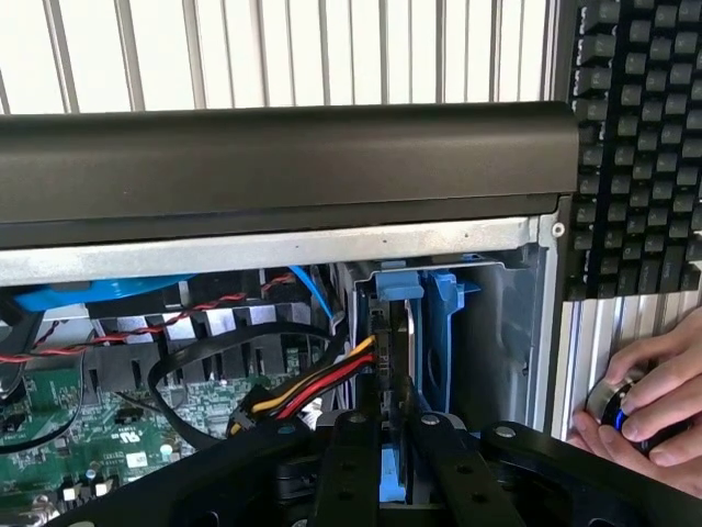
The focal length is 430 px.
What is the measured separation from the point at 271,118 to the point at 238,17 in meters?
0.192

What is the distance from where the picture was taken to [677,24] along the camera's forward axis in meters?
0.278

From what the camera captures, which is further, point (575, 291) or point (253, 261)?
point (575, 291)

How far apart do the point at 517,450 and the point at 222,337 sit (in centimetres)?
16.1

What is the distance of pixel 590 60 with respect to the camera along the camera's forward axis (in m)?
0.275

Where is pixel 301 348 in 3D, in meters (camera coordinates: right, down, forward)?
(-0.026, 0.043, 0.230)

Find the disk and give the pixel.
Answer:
(395, 329)

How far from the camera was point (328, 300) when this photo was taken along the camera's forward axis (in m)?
0.214

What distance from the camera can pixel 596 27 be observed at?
0.270 metres

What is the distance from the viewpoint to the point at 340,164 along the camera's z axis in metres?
0.132

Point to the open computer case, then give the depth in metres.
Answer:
[285, 155], 0.129 metres

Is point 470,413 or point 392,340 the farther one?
point 470,413

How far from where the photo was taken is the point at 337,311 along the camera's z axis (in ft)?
0.675

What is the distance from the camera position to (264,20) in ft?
0.913

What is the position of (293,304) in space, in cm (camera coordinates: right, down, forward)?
(-2.9, 1.8, 21.6)

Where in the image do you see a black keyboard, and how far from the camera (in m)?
(637, 143), 0.292 m

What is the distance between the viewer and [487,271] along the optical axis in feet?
0.662

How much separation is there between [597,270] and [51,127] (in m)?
0.329

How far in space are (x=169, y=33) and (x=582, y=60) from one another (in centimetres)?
26.7

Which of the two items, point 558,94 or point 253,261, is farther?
point 558,94
